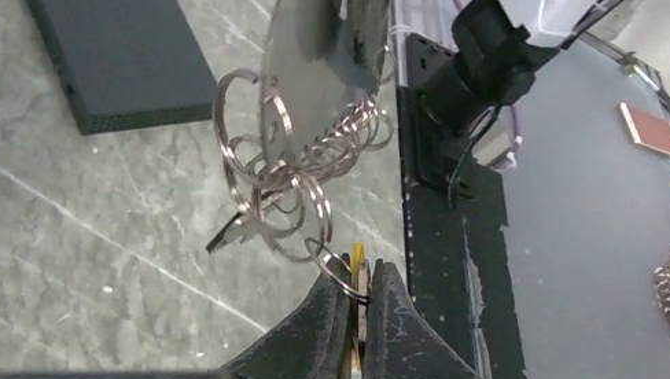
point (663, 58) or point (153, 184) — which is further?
point (663, 58)

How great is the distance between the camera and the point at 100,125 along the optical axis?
16.22 inches

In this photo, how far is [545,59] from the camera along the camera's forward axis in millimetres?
505

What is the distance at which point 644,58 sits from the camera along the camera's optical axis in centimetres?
118.8

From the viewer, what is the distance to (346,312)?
0.344ft

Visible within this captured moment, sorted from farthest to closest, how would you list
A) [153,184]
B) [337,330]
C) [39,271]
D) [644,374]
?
[644,374] → [153,184] → [39,271] → [337,330]

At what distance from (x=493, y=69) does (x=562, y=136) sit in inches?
10.41

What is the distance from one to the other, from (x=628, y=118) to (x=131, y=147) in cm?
71.6

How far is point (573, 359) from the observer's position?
539 mm

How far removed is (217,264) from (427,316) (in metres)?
0.178

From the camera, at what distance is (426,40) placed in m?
0.662

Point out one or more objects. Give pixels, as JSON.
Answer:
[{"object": "keyring", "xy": [279, 164]}, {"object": "brass-yellow key", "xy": [356, 257]}]

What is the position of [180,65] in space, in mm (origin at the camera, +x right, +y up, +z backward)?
(-113, 92, -454)

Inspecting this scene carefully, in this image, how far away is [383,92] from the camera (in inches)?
23.34

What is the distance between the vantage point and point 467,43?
20.75 inches

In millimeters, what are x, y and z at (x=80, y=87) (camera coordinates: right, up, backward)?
(-164, 66, -403)

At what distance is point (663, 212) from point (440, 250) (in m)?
0.434

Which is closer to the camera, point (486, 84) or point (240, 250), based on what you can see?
point (240, 250)
